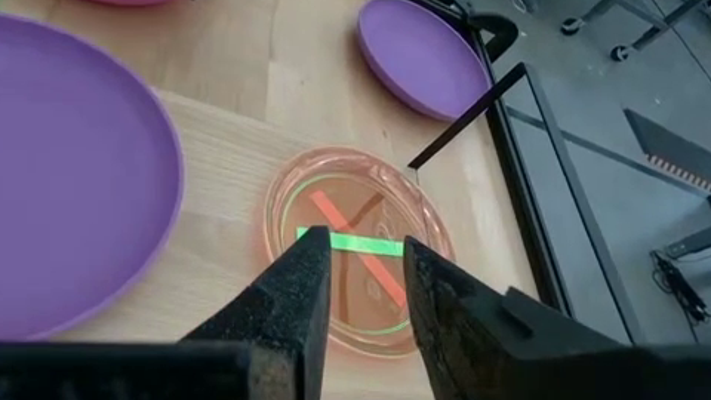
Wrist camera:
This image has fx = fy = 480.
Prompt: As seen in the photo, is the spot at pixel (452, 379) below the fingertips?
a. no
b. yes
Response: b.

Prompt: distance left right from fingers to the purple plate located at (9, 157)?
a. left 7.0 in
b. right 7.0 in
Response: a.

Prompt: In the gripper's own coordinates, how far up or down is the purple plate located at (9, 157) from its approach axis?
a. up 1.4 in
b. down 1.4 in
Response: b.

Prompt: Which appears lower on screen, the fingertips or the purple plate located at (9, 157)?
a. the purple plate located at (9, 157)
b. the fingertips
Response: b.

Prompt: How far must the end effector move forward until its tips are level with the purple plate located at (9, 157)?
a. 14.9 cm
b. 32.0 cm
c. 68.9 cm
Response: a.

